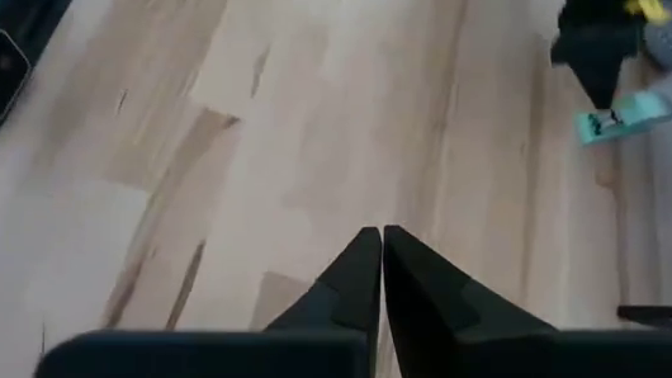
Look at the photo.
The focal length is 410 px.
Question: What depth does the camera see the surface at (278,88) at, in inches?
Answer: 12.9

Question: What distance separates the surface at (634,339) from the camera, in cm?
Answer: 3.5

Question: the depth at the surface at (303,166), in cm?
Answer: 31.9

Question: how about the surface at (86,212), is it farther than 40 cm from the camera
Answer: No.

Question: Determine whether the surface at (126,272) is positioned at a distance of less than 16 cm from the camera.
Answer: No.

